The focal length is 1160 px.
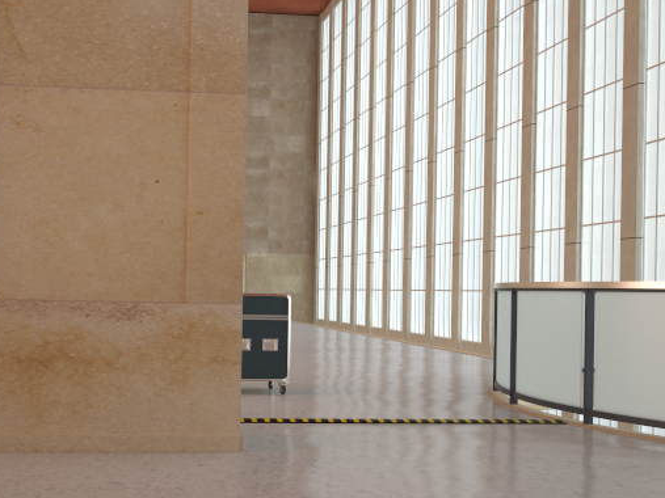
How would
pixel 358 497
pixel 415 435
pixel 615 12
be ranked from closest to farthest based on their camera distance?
pixel 358 497 < pixel 415 435 < pixel 615 12

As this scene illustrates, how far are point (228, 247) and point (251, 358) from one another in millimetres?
6410

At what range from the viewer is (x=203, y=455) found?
10990 mm

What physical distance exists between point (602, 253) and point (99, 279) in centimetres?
1978

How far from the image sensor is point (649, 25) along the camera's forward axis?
26810 millimetres

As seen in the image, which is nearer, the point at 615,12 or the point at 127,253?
the point at 127,253

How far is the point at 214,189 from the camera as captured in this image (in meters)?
11.3

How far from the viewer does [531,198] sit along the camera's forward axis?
1312 inches

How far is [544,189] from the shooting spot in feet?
107

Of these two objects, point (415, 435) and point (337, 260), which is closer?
point (415, 435)

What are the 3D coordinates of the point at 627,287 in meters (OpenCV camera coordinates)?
(3.40, 0.45, 13.68)

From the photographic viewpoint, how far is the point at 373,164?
5274cm

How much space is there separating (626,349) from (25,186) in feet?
23.4

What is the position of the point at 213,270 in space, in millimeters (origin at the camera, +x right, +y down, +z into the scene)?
(-1171, 213, 11313)

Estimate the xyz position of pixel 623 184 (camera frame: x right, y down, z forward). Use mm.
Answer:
(6731, -1495, 27508)

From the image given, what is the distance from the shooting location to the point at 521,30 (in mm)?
34859

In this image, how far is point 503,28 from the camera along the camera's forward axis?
36442 millimetres

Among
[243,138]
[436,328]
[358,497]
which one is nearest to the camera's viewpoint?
[358,497]

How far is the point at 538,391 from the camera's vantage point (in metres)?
15.7

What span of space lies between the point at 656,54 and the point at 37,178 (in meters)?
18.7

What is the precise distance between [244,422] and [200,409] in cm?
257

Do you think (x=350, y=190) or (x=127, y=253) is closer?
(x=127, y=253)

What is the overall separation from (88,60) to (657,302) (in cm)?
683
